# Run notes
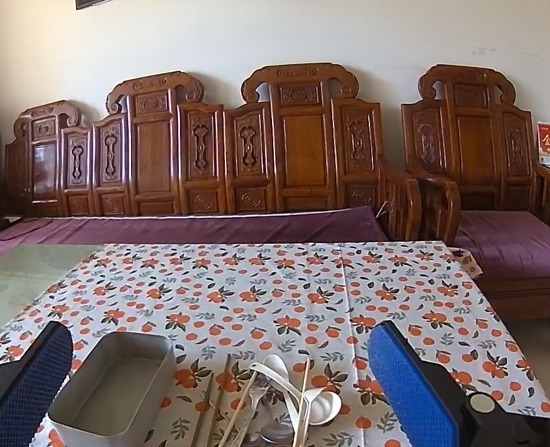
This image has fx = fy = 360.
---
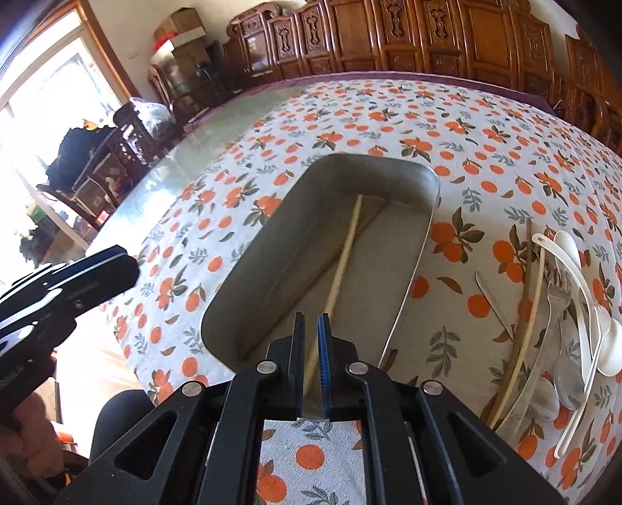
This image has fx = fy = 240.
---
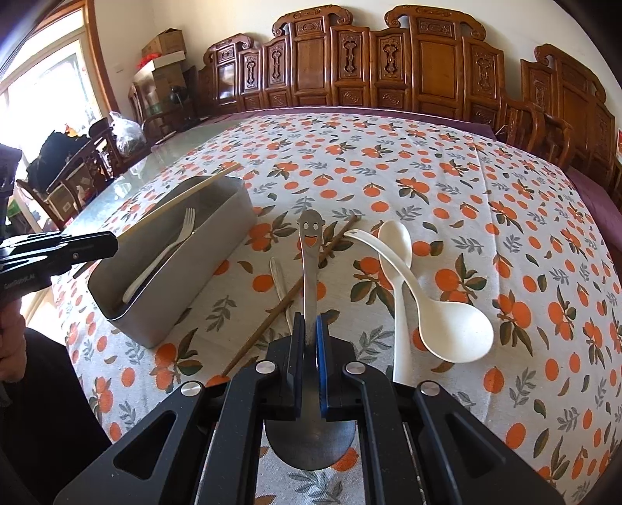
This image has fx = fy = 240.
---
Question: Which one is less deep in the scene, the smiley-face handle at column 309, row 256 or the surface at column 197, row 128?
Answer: the smiley-face handle at column 309, row 256

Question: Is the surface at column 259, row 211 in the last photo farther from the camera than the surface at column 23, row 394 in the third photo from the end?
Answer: yes

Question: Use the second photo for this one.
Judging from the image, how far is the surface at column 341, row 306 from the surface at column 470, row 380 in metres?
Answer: 0.12 m

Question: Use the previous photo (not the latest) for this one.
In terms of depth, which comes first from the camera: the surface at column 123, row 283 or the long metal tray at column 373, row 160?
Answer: the surface at column 123, row 283

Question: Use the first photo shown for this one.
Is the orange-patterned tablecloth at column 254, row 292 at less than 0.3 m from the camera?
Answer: no

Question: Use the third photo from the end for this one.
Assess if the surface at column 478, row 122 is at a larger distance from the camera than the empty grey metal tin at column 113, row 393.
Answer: yes

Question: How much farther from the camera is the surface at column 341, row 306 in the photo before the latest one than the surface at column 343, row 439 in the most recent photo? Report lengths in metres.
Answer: 0.11 m

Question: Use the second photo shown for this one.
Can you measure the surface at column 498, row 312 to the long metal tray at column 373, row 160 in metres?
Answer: 0.17 m

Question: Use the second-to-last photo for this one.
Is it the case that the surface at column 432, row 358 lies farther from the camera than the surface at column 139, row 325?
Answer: no

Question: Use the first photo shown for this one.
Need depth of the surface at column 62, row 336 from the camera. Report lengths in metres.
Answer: 0.10 m

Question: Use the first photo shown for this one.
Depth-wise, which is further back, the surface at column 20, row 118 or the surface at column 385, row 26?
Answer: the surface at column 20, row 118

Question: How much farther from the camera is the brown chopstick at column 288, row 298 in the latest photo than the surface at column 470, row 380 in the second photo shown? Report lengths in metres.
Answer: 0.08 m

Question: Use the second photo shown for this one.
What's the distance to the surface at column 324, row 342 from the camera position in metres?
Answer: 0.10 m

